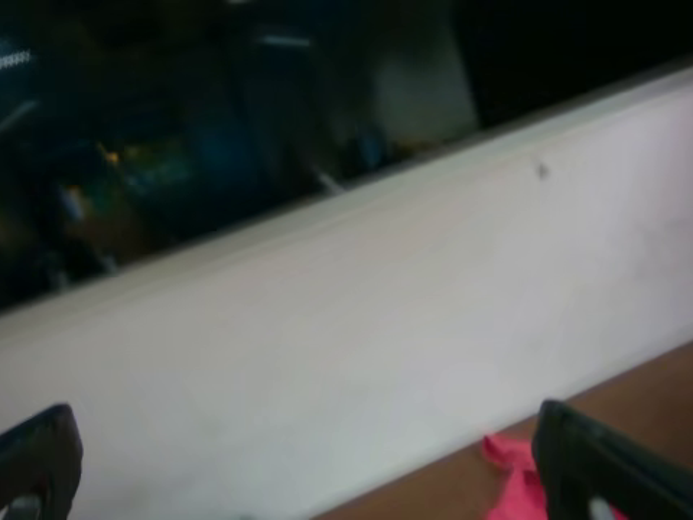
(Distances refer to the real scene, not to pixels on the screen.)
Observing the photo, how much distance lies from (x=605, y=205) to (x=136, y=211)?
0.645 m

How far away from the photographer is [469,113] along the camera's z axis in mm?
662

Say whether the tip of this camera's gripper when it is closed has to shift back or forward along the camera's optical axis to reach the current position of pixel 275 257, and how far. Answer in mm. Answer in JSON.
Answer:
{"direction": "forward", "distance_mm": 475}

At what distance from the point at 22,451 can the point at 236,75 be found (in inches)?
22.98

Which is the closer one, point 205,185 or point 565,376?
point 205,185

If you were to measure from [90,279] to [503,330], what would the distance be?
546 mm

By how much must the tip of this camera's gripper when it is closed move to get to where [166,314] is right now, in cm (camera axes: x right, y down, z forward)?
(-20.5, 3.0, 44.6)

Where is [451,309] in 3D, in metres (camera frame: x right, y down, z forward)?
(0.140, 0.067, 0.647)

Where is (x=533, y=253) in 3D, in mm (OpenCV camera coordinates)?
(258, -9, 673)

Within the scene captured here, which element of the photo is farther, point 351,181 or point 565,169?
point 565,169

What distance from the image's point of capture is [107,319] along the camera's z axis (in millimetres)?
522

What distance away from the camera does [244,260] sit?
55.9 centimetres

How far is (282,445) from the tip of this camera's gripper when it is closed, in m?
0.554

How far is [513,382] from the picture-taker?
0.691 meters

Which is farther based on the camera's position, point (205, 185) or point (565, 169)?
point (565, 169)

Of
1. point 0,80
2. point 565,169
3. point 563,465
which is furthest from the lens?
point 565,169

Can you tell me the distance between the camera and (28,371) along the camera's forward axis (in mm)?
505

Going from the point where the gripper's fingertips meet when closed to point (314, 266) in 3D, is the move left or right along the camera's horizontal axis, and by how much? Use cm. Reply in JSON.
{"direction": "left", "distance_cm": 3.3}

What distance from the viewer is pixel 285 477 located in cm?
61.0

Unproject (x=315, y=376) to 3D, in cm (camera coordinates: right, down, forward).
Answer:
(-4.1, 15.0, 60.4)

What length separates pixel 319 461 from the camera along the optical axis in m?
0.621

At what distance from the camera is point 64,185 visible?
548 mm

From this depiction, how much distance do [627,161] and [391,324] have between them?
41.4cm

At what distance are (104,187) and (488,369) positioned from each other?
0.568 metres

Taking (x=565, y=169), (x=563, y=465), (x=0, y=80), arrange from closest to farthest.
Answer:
(x=563, y=465) → (x=0, y=80) → (x=565, y=169)

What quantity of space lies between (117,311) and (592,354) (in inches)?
26.30

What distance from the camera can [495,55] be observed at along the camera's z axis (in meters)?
0.665
